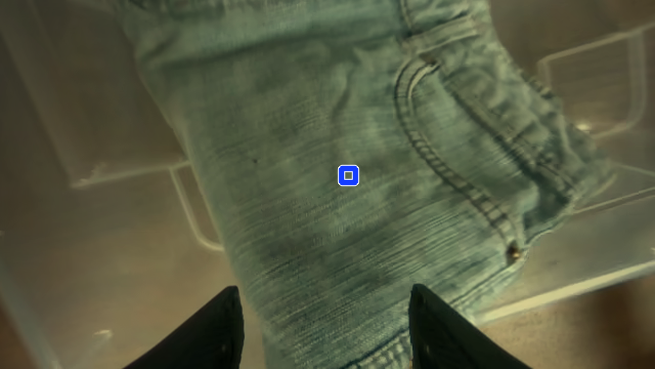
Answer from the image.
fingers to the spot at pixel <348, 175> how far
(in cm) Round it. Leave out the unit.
5
